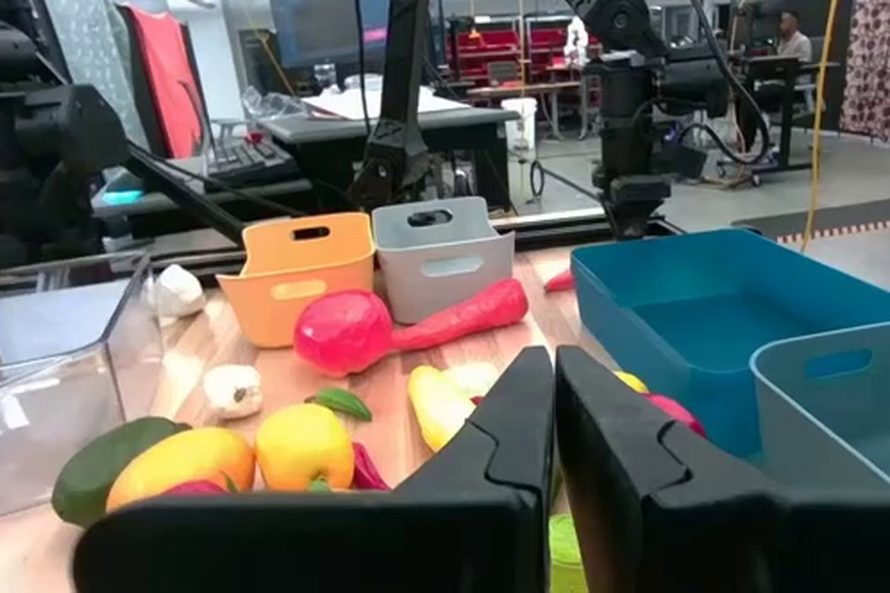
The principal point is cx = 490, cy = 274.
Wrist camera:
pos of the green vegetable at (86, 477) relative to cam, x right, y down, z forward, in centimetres -22.3, 10.9, 31.2
